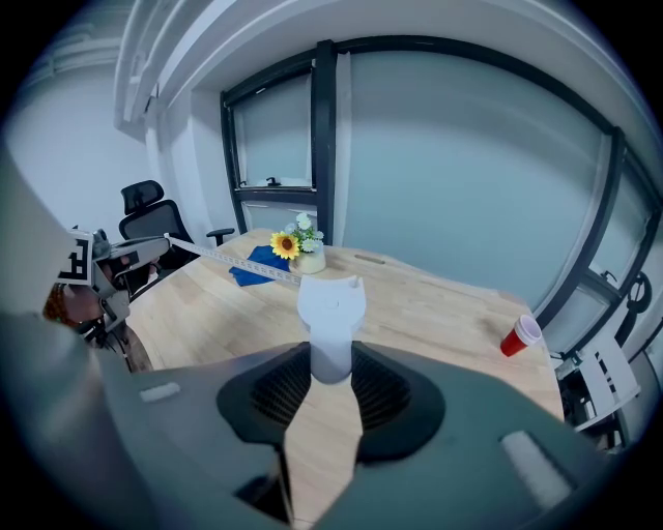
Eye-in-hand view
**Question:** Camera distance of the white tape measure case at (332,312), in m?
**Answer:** About 0.114 m

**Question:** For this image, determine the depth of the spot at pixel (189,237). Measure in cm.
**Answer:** About 96.3 cm

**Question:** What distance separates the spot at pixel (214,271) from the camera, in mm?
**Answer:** About 512 mm

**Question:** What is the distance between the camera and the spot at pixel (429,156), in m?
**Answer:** About 0.587 m

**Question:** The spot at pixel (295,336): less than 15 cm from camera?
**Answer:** No

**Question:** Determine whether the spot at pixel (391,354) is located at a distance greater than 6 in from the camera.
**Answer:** No

